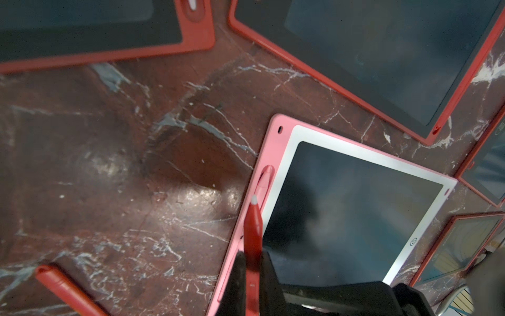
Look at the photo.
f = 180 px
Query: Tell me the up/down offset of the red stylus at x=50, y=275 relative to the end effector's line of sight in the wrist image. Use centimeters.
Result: 1.2 down
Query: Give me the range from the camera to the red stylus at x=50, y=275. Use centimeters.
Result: 9.9
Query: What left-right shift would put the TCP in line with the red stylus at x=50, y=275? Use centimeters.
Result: 11.3 left
